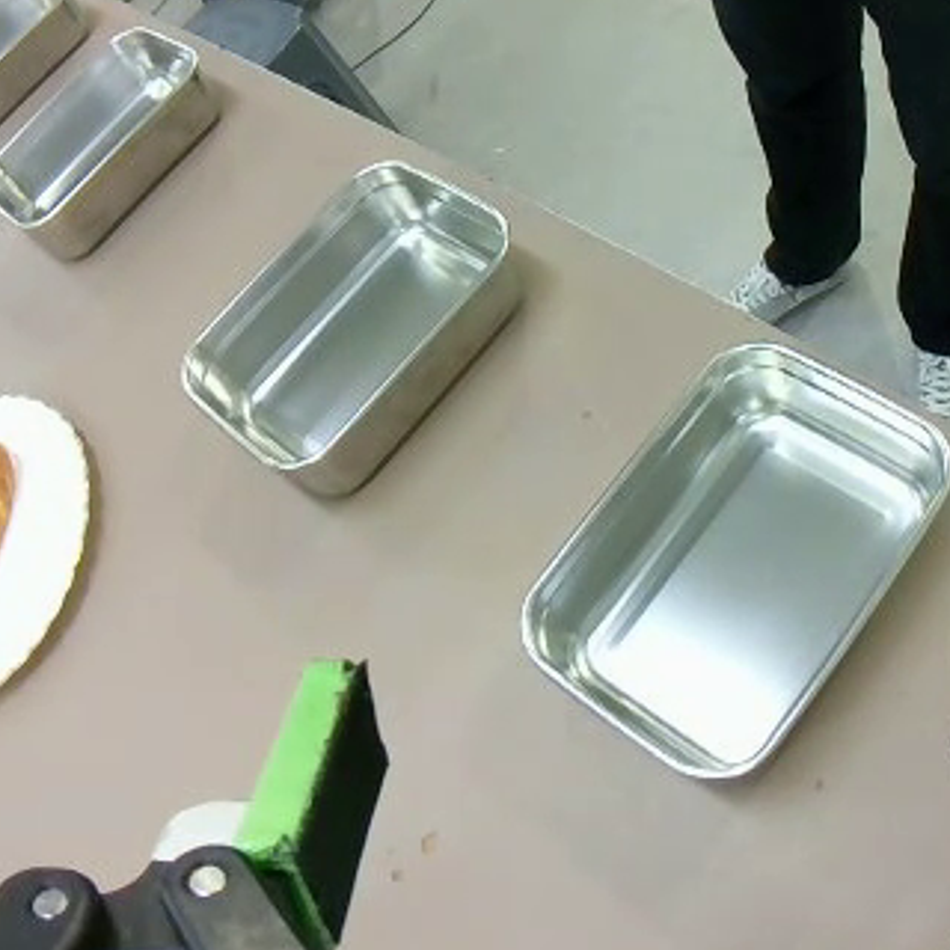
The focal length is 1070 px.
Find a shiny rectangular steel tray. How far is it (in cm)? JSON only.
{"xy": [719, 580], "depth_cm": 50.5}
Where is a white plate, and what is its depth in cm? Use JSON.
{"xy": [34, 568], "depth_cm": 58.3}
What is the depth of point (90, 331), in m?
0.689
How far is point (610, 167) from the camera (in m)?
1.905
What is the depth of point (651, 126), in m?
1.939
